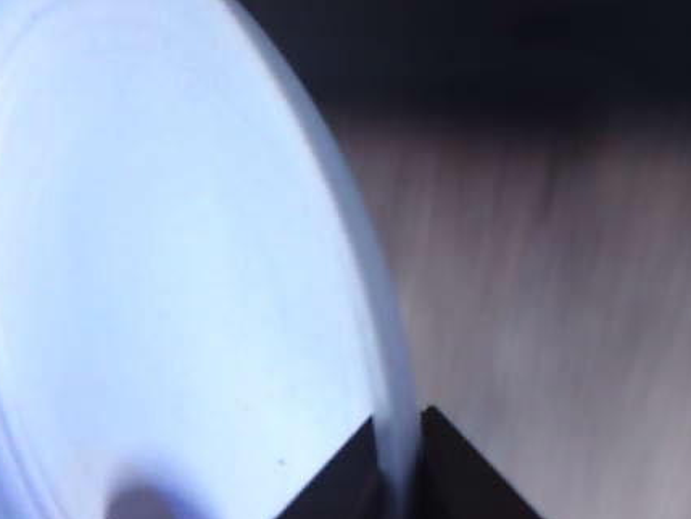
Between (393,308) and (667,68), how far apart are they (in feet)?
0.35

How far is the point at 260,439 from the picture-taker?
0.15m

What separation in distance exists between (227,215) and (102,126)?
4.3cm

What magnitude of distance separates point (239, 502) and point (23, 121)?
0.11 metres

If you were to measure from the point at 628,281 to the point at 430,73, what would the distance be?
0.08 metres

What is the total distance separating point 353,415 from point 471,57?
0.11 m

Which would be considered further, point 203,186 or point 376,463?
point 203,186

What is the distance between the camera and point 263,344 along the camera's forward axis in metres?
0.15

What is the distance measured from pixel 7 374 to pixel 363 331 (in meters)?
0.17

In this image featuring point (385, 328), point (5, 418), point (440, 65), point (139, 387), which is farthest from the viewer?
point (5, 418)

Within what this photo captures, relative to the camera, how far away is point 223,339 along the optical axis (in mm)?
156

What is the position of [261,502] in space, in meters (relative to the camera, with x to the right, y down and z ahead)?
(-0.017, 0.050, 0.154)

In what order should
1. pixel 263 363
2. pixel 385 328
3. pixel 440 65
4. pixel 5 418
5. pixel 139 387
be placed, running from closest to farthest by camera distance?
pixel 385 328 → pixel 263 363 → pixel 139 387 → pixel 440 65 → pixel 5 418

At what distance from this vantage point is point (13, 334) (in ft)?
0.72

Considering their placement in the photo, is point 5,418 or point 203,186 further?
point 5,418

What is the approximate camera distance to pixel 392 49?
215 millimetres

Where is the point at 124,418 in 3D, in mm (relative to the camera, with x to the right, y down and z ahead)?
(-55, 40, 188)

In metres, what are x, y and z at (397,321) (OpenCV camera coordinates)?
(0.007, 0.008, 0.099)

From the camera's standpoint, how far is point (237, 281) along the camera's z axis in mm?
149

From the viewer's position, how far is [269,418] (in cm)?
14.9

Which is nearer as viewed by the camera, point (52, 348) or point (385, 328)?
point (385, 328)

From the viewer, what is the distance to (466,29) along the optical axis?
197mm

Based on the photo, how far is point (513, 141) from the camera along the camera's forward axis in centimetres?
19.3
